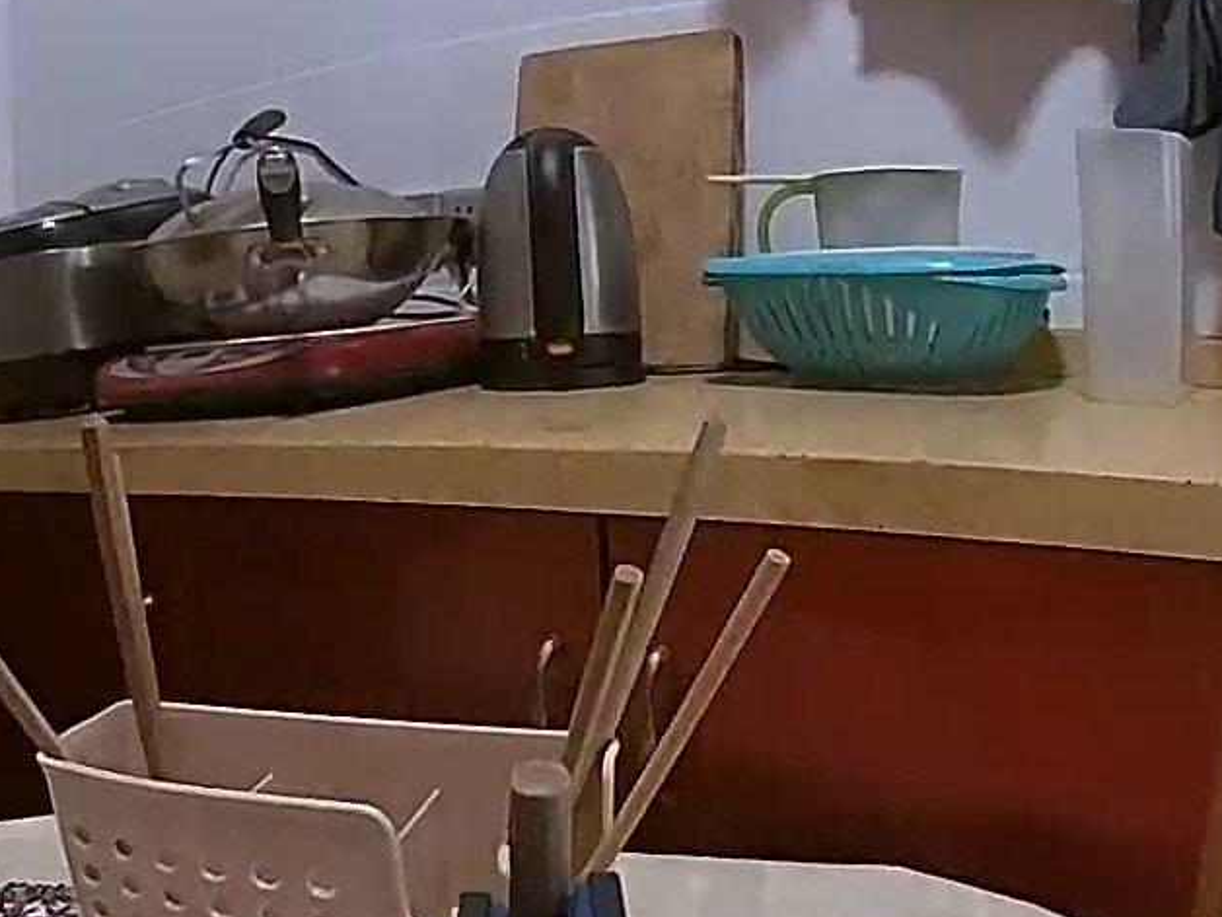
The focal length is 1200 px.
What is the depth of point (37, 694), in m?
1.02
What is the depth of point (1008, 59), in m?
0.98
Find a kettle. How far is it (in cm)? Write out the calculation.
Pixel: (559, 271)
Edges: (477, 257), (635, 257)
Apparent size = 635 - 477 = 158 px
Real size ≈ 13.7 cm
Depth = focal length · real size / apparent size = 1200 · 13.7 / 158 = 104.1 cm
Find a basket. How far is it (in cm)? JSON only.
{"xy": [839, 316], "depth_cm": 88.6}
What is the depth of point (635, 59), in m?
1.14
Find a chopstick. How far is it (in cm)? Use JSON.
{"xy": [39, 729], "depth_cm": 37.1}
